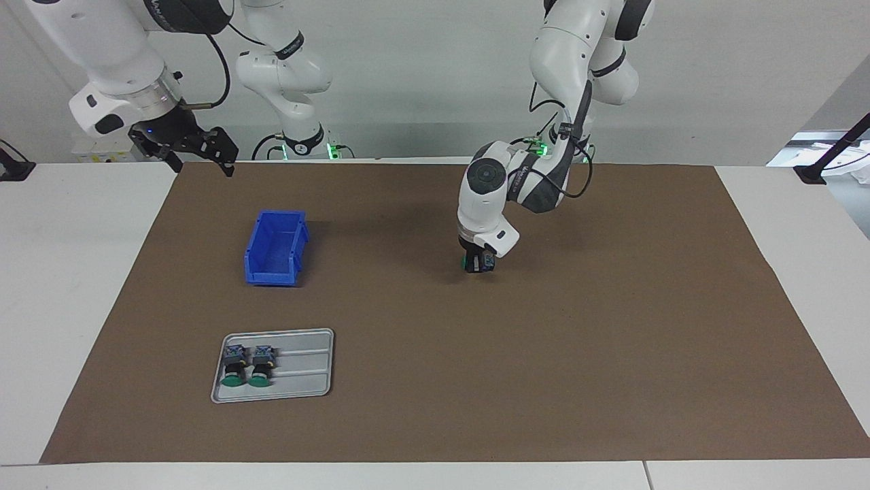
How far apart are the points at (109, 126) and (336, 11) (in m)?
1.162
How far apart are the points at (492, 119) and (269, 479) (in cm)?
160.5
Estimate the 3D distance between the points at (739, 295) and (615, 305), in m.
0.315
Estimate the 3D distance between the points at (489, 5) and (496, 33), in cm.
10.7
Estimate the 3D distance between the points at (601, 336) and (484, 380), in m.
0.282
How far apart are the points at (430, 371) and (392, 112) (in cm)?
128.6
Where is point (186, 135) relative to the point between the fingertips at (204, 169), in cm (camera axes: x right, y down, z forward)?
3.5, -3.1, -11.2
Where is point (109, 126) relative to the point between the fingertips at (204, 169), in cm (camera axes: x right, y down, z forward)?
-1.8, -2.1, -19.1
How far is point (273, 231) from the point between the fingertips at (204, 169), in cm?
35.9
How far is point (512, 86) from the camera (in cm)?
175.6
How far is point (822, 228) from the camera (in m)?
1.144
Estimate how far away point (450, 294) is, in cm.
99.3
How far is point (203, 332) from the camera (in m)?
0.923
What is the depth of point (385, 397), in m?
0.852
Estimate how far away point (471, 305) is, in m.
0.976
